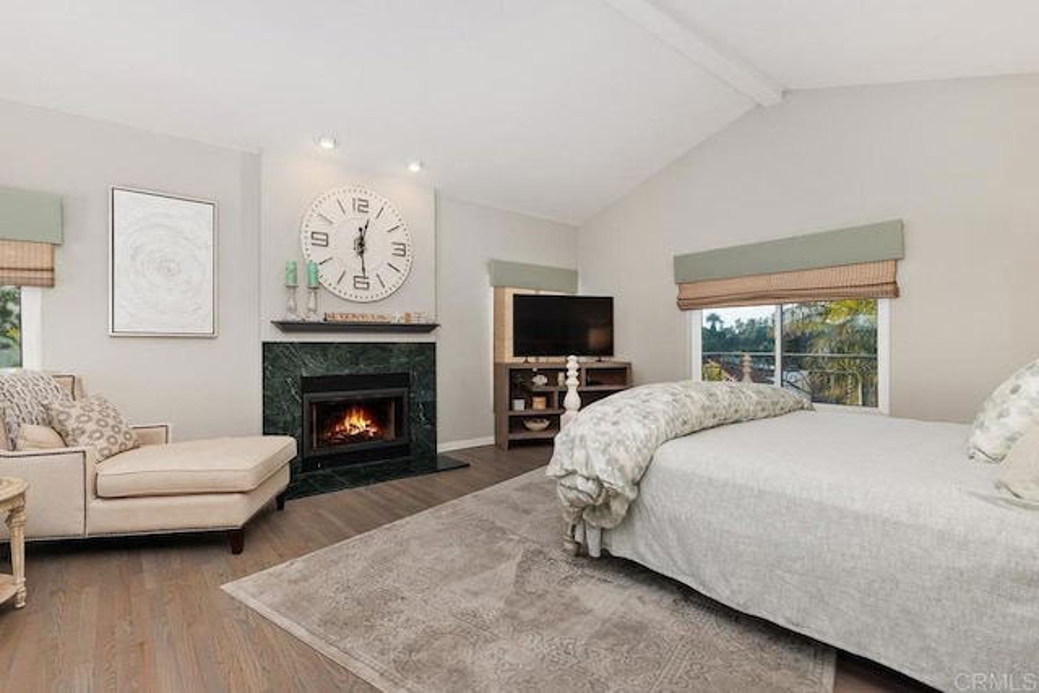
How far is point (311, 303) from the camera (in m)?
3.738
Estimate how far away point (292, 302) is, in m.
3.662
